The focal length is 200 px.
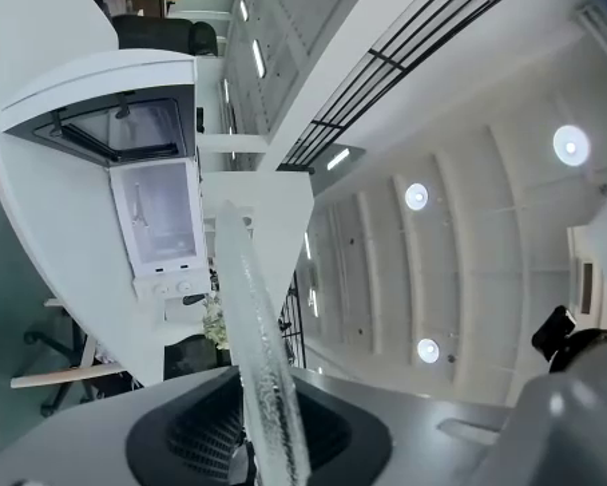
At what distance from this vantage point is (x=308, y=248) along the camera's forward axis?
5831 mm

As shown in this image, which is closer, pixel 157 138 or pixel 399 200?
pixel 157 138

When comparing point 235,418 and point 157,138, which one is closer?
point 235,418

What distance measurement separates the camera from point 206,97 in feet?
12.339

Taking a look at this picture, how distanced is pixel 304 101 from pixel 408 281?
12.739ft

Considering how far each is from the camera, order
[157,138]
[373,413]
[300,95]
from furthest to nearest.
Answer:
[300,95], [157,138], [373,413]

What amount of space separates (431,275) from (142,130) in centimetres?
475.5

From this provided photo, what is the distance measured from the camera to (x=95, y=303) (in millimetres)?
253

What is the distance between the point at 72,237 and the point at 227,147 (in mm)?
3389

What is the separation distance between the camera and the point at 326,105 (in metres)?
2.931

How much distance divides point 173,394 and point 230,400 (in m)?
0.029

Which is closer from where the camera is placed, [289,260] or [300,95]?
[300,95]

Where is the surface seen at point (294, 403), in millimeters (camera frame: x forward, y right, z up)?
(72, -1, -68)

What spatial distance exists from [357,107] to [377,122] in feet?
1.912

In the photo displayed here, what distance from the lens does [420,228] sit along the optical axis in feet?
13.729

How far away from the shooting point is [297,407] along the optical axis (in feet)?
0.230

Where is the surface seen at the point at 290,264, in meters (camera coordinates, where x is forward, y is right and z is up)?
(4.035, -0.247, -0.423)

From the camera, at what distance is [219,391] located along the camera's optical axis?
0.068 meters

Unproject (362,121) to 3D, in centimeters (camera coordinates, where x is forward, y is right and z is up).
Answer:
(337.8, 108.4, 210.6)

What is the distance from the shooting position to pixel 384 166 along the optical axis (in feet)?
15.150

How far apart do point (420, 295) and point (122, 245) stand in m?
4.815

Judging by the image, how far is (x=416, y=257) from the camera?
4.200 metres

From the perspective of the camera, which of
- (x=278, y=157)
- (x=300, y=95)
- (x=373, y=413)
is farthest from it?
(x=278, y=157)
